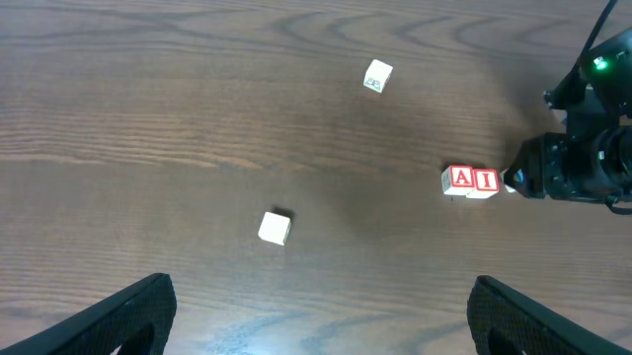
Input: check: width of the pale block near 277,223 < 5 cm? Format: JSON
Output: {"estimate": true}
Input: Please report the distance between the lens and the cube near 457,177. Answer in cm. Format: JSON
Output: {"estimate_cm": 40.6}
